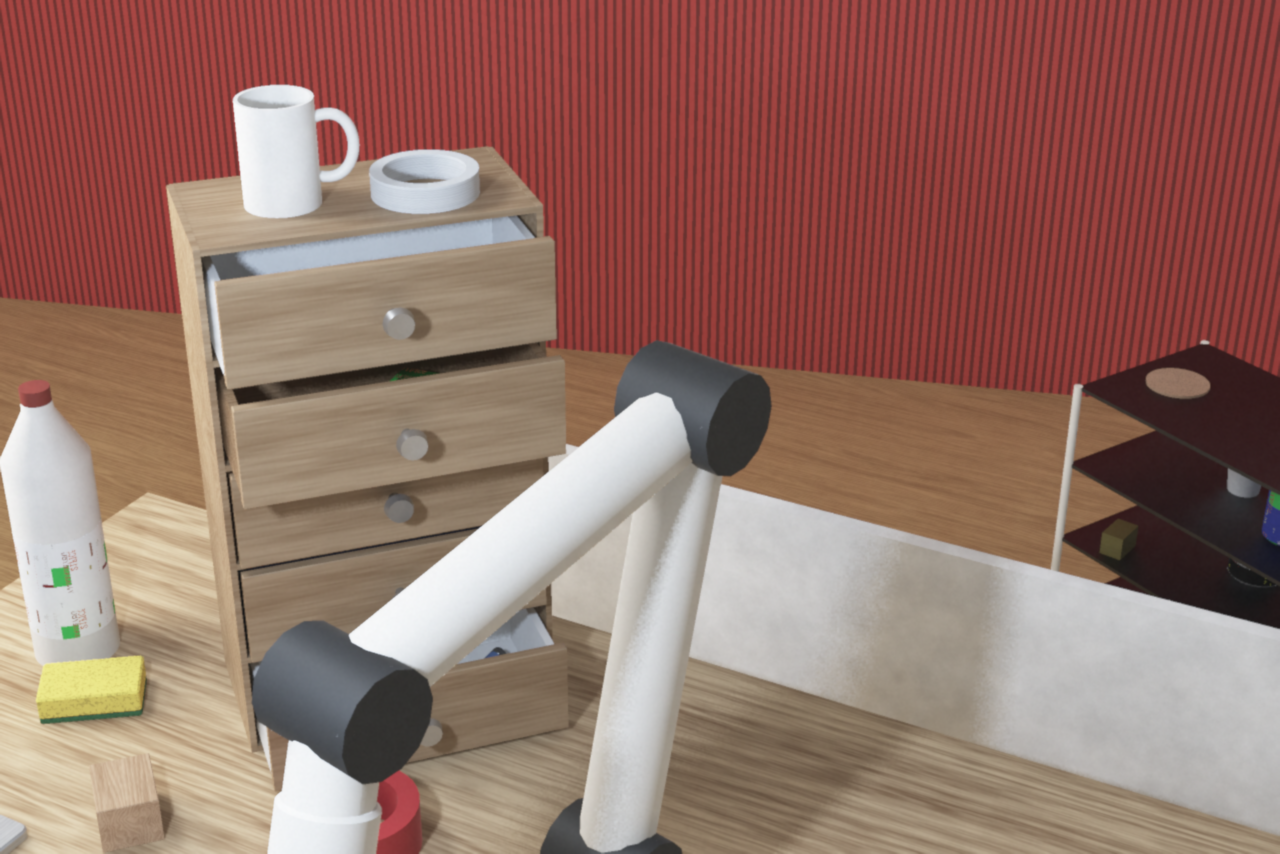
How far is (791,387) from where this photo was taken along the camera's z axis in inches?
168.95

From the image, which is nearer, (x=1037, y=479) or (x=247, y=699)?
(x=247, y=699)

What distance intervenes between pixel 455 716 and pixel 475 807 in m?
0.092

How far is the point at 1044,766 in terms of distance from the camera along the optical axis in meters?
1.820

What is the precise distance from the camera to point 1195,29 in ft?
12.560

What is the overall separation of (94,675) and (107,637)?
0.075m

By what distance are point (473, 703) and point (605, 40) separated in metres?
2.542

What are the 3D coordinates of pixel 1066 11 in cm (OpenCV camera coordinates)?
(88.2, -85.9, 386.3)

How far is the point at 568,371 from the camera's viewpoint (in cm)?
436.0

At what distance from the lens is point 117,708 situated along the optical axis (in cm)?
187.6

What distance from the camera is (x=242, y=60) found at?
4281 millimetres

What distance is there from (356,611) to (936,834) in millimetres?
585

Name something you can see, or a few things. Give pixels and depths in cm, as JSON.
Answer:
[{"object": "bottle", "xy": [58, 534], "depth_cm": 187.7}, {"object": "block", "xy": [126, 802], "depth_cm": 169.4}]

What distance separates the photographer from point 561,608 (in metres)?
2.241

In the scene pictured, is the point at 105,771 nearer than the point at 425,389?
No

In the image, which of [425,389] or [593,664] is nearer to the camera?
[425,389]

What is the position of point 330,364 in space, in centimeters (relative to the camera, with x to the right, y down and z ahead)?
(-26.6, -5.4, 160.6)

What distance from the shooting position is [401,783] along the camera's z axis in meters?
1.718
